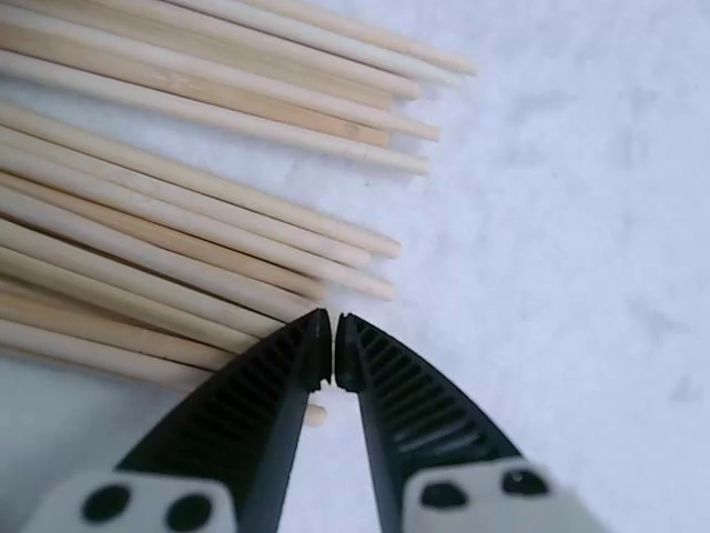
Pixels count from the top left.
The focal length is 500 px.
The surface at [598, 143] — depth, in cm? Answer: 19.2 cm from the camera.
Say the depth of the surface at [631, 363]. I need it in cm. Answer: Approximately 19.1 cm.
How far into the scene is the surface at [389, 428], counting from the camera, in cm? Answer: That's 9.4 cm.
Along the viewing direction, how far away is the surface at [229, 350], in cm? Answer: Depth: 14.1 cm.
